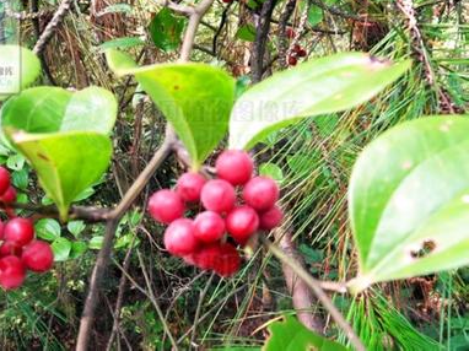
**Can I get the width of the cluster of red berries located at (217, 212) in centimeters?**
3.0 centimeters.

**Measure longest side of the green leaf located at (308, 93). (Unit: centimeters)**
4.6 centimeters.

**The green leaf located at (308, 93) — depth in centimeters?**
24.2 centimeters.

